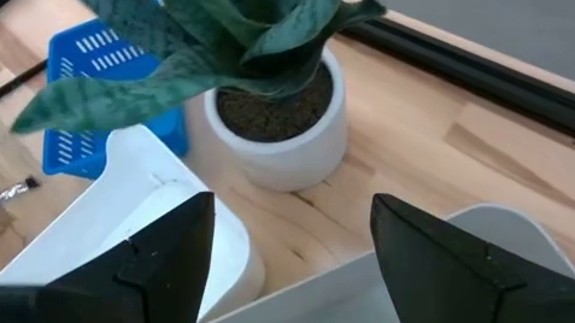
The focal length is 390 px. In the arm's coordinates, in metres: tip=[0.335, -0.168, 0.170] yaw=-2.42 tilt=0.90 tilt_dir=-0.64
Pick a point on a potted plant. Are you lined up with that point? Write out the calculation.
Potted plant: pixel (257, 66)
Going straight down, the gripper lands at: (332, 282)
Gap right in the picture: about -0.025 m
Gap up in the picture: about 0.099 m
Picture right, in the arm's axes = (cos(yaw), sin(yaw)) = (cos(-2.42), sin(-2.42)) = (-0.751, -0.661)
Picture up, in the arm's axes = (-sin(yaw), cos(yaw)) = (0.661, -0.751)
Move = gap right * picture right + gap up * picture up = -0.025 * (-0.751, -0.661) + 0.099 * (0.661, -0.751) = (0.084, -0.058) m
New position = tip + move = (0.335, -0.168) + (0.084, -0.058) = (0.419, -0.226) m
Distance to move = sqrt(0.084^2 + (-0.058)^2) = 0.102 m
Lined up (within 0.02 m)? 0.102 >= 0.02, so no
